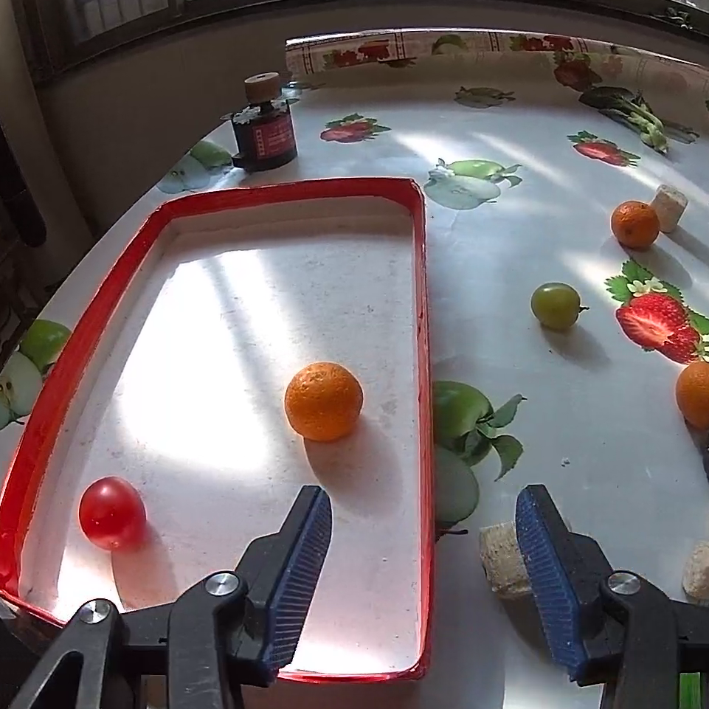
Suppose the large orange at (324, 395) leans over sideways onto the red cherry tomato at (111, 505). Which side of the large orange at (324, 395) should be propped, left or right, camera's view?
Left
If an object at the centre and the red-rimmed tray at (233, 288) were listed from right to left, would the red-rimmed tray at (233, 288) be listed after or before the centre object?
After
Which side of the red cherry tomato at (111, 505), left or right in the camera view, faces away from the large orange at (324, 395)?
Left
